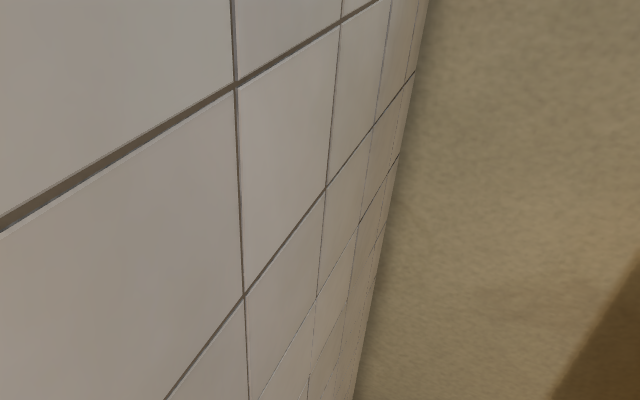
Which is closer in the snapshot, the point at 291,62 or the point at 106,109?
the point at 106,109

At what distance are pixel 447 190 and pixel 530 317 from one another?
0.318 m

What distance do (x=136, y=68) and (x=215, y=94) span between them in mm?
56

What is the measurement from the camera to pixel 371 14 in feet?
1.345

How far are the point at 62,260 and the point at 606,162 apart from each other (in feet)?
2.463

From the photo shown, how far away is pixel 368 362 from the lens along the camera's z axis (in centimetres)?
115.7

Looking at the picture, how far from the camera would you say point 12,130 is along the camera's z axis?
0.123m

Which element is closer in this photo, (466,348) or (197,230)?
(197,230)

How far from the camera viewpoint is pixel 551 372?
94.0 cm

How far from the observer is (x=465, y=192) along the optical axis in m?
0.803

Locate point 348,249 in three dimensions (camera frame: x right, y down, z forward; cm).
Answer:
(3.9, 6.7, 61.3)

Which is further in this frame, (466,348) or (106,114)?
(466,348)

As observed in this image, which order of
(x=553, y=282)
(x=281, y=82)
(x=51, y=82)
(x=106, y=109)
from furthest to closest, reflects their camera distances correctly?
(x=553, y=282), (x=281, y=82), (x=106, y=109), (x=51, y=82)

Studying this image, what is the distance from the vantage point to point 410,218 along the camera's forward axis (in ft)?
2.879

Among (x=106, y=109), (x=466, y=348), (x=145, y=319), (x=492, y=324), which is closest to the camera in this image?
(x=106, y=109)

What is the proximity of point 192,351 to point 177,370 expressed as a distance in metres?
0.014

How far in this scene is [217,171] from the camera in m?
0.232

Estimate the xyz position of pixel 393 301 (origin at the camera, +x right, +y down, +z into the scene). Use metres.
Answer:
(0.165, 0.227, 1.011)

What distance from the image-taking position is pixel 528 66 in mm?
659

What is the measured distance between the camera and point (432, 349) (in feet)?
3.418

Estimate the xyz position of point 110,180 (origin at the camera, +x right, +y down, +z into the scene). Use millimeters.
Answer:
(-75, -7, 162)

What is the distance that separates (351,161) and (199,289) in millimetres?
278

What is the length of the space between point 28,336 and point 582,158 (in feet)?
2.463
